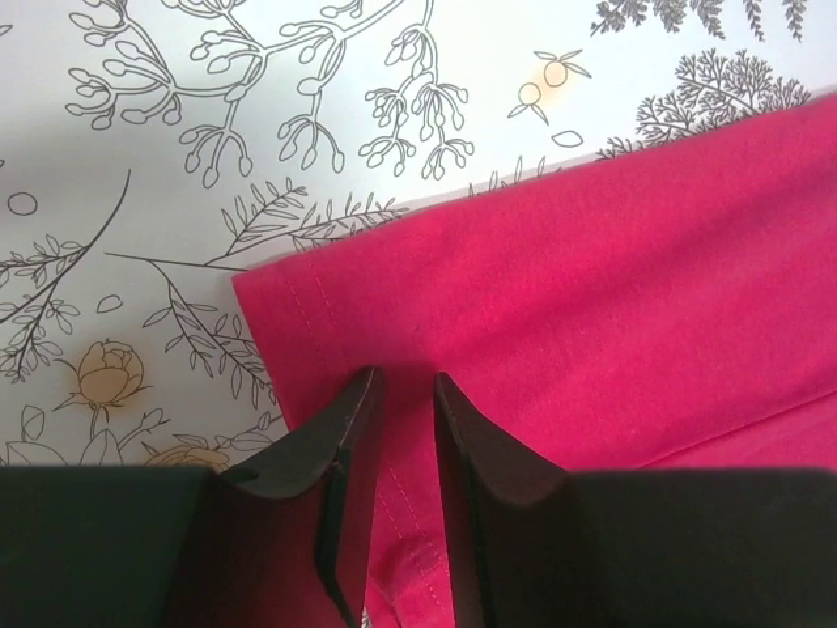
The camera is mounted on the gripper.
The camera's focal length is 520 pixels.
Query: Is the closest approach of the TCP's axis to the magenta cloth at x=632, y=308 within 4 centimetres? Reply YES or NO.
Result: NO
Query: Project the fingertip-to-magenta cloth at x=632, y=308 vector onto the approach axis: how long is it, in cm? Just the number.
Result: 2.2
